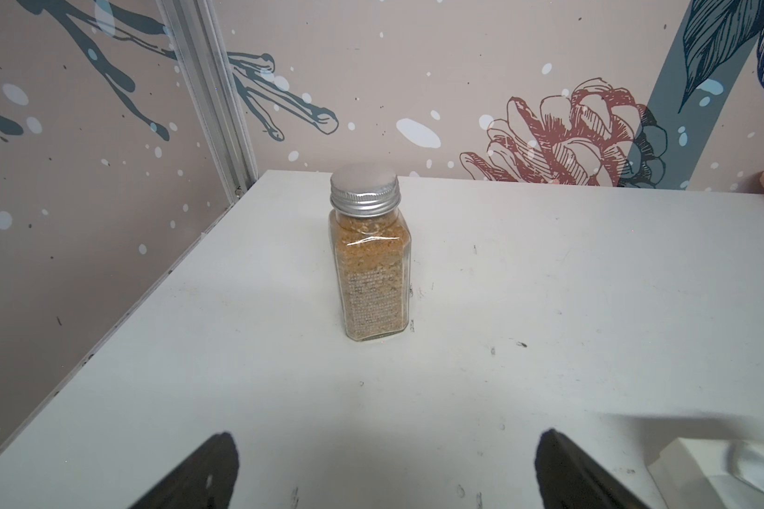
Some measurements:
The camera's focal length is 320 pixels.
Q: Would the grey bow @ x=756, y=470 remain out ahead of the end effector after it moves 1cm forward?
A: yes
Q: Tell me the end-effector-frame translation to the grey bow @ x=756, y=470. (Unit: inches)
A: right 7in; down 2in; forward 1in
